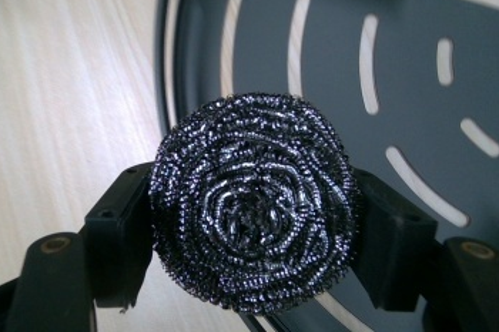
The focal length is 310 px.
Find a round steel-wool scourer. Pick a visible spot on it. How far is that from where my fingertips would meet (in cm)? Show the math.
Where the fingertips would meet: pixel (237, 178), depth ~ 11.2 cm
Round steel-wool scourer: pixel (254, 193), depth ~ 6.7 cm
Ahead = object depth - fingertip depth = 6.7 - 11.2 = -4.5 cm
Right of the fingertips ~ 0.0 cm
Down from the fingertips ~ 0.0 cm
Distance = sqrt(ahead**2 + right**2 + down**2) = sqrt((-4.5)**2 + 0.0**2 + 0.0**2) = 4.5 cm
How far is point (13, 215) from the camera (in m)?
0.21
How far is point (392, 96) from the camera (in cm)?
17.3
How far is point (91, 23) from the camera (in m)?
0.20
